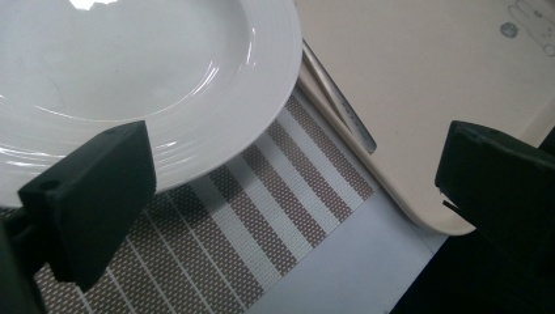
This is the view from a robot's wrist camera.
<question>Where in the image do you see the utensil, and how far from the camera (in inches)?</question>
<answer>(340, 104), 7.6 inches</answer>
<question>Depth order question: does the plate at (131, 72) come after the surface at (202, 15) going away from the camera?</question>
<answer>nope</answer>
